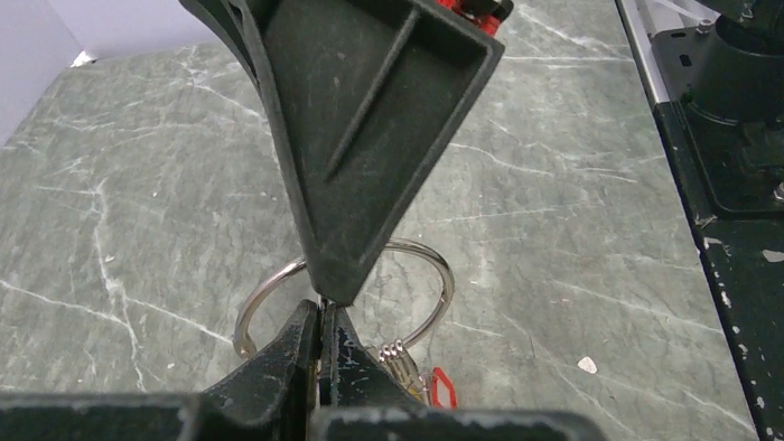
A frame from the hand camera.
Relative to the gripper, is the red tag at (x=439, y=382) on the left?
no
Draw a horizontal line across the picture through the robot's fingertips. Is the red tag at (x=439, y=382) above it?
No.
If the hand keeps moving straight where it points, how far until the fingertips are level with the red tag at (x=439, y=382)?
Approximately 4.2 cm.
